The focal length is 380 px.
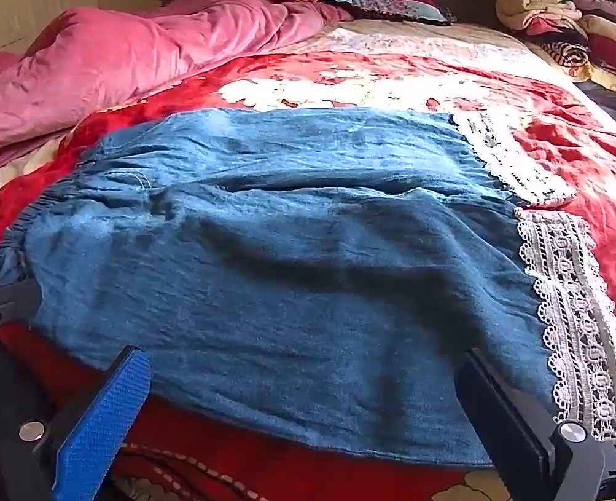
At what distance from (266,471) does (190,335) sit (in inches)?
3.55

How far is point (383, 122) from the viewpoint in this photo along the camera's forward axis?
1.332 feet

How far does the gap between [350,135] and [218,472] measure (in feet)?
1.067

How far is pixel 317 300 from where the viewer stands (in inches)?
8.75

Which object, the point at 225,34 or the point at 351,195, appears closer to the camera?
the point at 351,195

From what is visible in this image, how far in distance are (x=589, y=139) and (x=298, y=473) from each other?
47.2 cm

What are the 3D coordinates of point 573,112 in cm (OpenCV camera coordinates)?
(45.0, -23.2, 49.1)

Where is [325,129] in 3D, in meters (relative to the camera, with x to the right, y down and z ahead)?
(0.019, -0.132, 0.398)

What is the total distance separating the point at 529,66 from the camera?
830mm

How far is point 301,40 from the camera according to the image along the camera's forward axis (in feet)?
3.449

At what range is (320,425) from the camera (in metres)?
0.176

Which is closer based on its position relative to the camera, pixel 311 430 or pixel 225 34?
pixel 311 430

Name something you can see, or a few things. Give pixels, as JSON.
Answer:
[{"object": "white lace-trimmed hems", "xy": [575, 323]}]

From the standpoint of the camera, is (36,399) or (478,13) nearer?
(36,399)

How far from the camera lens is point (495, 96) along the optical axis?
52.2cm

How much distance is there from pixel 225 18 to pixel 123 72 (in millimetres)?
378

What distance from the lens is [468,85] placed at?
56.9 cm

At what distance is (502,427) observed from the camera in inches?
3.07
